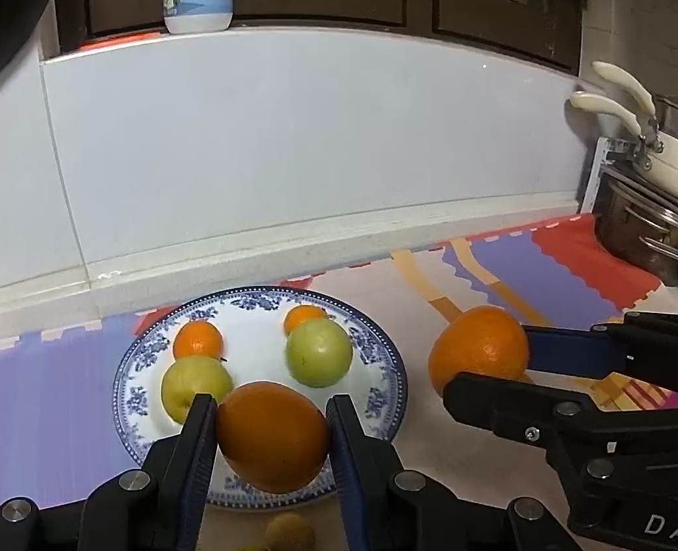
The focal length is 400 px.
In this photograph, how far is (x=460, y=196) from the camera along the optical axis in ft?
1.573

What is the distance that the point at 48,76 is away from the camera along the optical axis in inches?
8.58

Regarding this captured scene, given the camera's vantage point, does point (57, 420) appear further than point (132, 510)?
Yes

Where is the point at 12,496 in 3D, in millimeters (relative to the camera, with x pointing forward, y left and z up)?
(171, 212, -147)

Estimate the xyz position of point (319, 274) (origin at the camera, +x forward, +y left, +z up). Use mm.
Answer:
(406, 20, 1)

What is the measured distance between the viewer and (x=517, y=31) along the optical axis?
467 millimetres

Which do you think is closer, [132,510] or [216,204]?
[132,510]

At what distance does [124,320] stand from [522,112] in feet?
1.711

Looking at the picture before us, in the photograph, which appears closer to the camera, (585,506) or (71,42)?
(585,506)

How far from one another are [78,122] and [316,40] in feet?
0.683

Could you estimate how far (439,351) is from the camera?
145mm

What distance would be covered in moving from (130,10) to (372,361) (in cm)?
37.4

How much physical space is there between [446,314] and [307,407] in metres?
0.298

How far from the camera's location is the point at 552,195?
0.572 metres

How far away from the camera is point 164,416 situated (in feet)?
0.812

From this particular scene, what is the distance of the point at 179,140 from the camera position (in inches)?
11.79

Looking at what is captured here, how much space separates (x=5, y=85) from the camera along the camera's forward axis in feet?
0.660

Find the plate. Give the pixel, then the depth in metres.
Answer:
(391, 383), 0.286 metres
